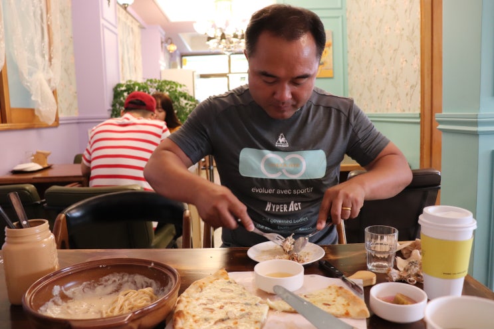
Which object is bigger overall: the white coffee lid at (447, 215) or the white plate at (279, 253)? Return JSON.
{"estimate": "white plate"}
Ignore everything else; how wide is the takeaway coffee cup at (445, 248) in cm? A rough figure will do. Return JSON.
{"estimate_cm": 8}
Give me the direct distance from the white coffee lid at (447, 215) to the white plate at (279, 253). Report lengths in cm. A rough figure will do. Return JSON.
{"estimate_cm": 40}
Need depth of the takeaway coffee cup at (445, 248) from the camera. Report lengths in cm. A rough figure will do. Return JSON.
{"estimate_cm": 101}
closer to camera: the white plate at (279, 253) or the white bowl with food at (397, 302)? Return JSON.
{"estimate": "white bowl with food"}
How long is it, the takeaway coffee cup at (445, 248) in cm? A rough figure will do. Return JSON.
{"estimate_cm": 15}
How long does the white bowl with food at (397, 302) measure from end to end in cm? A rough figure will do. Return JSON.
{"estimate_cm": 9}
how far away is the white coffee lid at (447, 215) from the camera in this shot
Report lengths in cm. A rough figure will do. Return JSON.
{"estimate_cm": 103}
